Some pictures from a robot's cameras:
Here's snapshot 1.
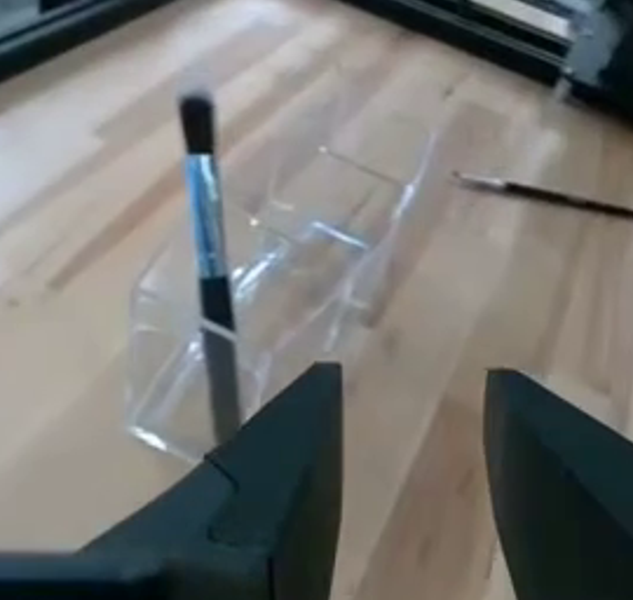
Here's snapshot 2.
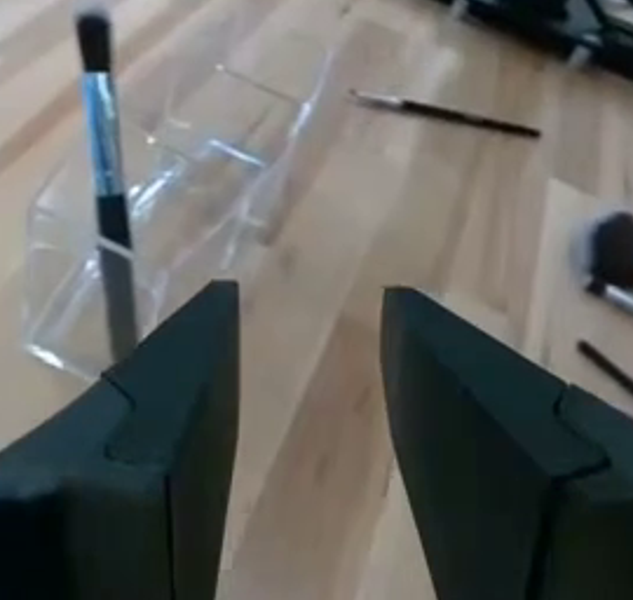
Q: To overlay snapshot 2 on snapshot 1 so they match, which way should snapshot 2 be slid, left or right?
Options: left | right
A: right
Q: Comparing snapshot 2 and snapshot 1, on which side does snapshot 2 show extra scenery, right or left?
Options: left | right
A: right
